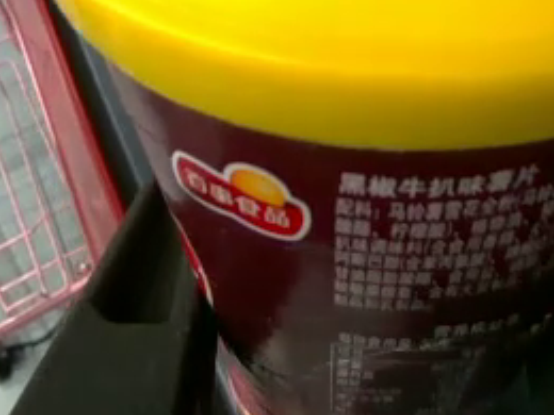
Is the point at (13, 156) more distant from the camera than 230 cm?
No

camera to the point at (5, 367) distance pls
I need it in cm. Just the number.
120.3

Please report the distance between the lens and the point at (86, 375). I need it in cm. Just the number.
8.2

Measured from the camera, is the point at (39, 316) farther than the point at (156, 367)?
Yes

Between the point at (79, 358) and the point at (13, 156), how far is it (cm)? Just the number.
145.2

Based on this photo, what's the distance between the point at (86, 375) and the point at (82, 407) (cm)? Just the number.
0.4

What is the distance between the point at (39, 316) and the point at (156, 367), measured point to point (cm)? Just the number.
121.3

